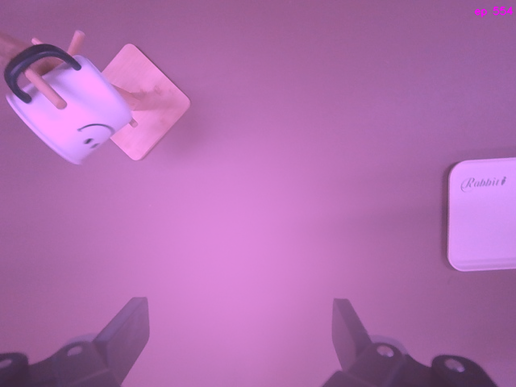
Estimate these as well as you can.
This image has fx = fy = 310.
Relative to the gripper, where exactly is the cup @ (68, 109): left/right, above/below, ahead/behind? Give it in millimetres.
Left by 180 millimetres, up by 136 millimetres, forward by 154 millimetres
